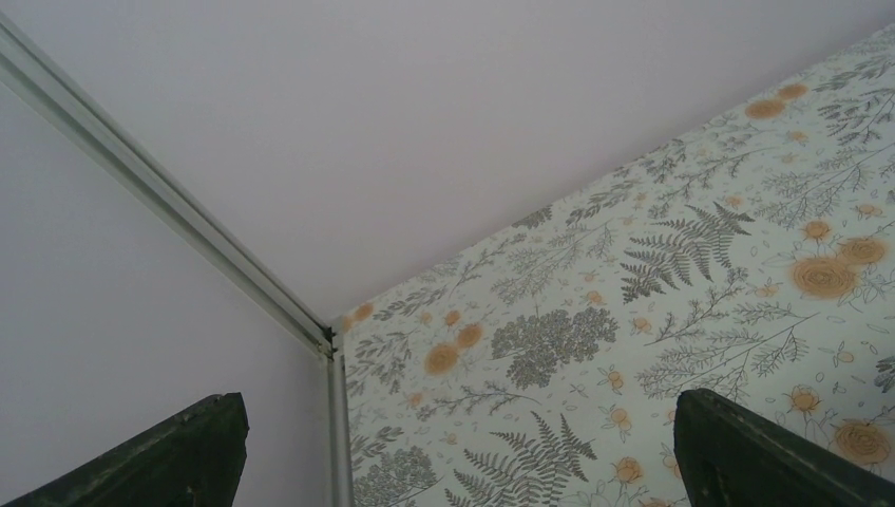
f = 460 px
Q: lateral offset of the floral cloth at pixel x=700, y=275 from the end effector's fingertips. right: 237 mm
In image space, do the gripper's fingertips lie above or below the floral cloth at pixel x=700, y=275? below
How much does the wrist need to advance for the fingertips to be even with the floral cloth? approx. 321 mm
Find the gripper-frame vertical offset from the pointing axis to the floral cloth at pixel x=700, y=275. down: 134 mm
